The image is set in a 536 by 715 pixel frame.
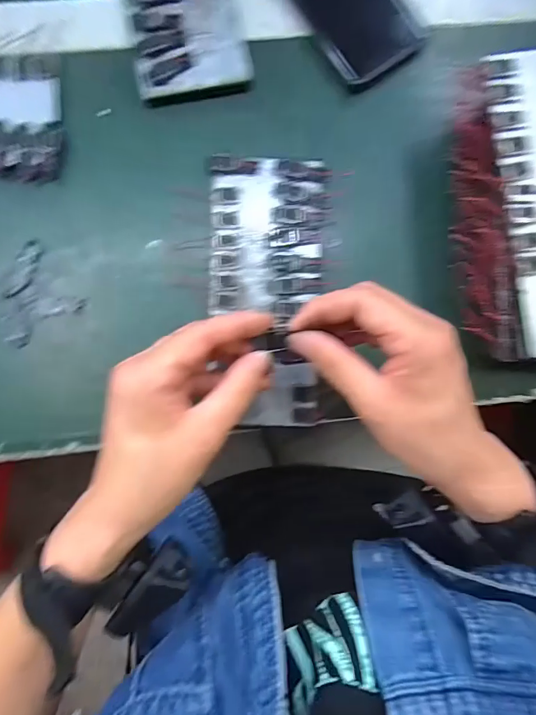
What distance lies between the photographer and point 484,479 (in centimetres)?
23.1

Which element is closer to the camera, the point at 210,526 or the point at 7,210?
the point at 7,210

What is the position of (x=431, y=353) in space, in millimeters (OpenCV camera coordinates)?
(82, -2, 208)

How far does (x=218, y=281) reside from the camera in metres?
0.310

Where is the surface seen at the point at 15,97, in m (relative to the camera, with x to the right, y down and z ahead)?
(-0.187, -0.192, 0.306)

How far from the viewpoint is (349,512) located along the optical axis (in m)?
0.418

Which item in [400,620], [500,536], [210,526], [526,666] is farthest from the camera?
[210,526]

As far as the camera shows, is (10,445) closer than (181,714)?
No

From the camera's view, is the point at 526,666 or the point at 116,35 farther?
the point at 116,35

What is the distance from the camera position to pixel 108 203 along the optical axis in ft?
1.029

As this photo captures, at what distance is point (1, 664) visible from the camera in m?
0.249

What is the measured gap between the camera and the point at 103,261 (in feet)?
1.025

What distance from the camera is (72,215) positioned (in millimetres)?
310

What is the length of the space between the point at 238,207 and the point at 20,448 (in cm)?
24.1

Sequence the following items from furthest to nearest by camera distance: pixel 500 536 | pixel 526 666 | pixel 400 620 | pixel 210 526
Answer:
pixel 210 526 → pixel 500 536 → pixel 400 620 → pixel 526 666

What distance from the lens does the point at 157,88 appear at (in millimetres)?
310

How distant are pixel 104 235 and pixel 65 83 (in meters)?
0.115

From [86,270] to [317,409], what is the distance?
203mm

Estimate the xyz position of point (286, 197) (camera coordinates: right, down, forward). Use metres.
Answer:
(0.014, -0.120, 0.311)

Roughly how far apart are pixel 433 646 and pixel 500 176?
279 mm

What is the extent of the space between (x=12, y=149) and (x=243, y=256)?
0.185 meters

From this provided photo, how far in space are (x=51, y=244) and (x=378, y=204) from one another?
24.8 centimetres

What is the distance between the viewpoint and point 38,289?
30.8 centimetres
